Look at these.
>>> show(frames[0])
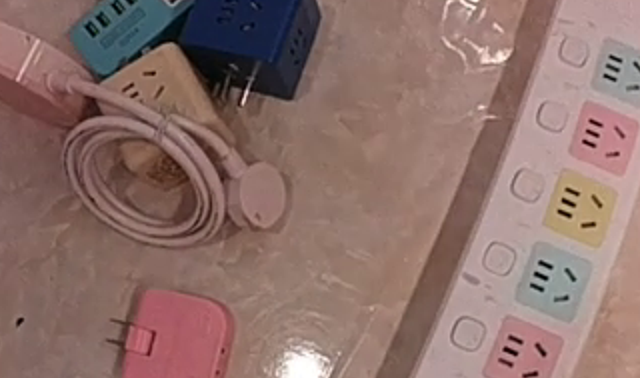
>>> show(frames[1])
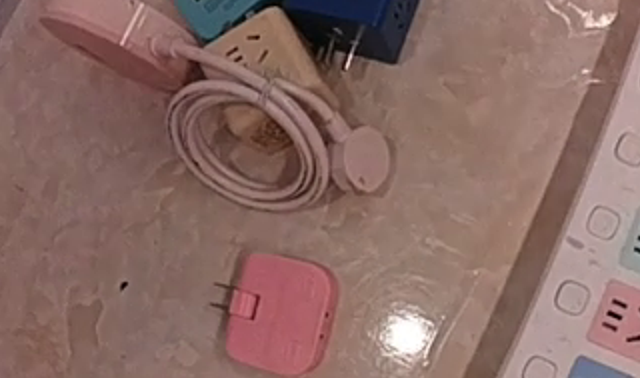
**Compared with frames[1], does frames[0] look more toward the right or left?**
Right

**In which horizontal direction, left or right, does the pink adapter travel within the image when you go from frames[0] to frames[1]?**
Right

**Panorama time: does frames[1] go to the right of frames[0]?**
No

